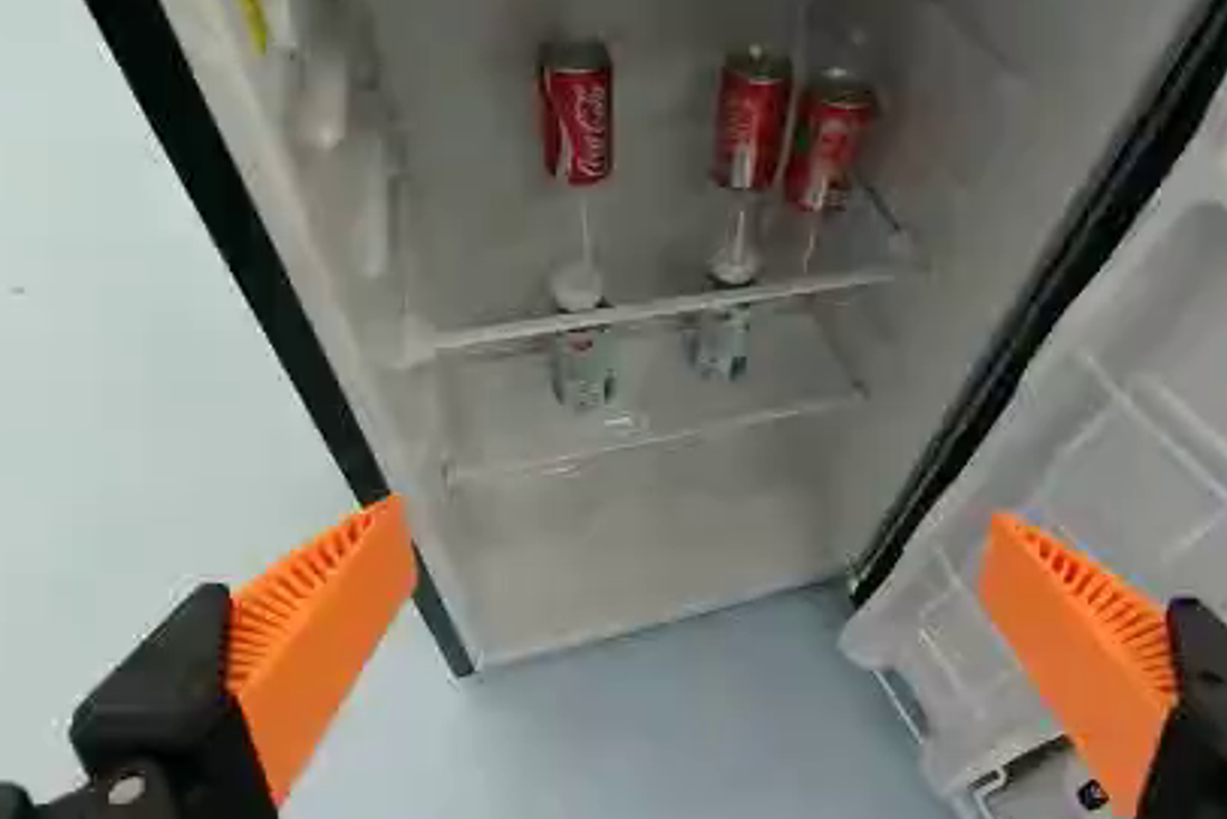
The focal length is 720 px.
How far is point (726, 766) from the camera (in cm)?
67.8
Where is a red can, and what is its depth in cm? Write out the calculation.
Pixel: (572, 74)
Opposite edges: (575, 40), (575, 185)
Size in the image = 185 - 40 = 145 px
Physical size ≈ 10.8 cm
Depth = focal length · physical size / size in the image = 720 · 10.8 / 145 = 53.6 cm
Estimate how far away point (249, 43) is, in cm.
25.4
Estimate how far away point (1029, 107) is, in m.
0.44
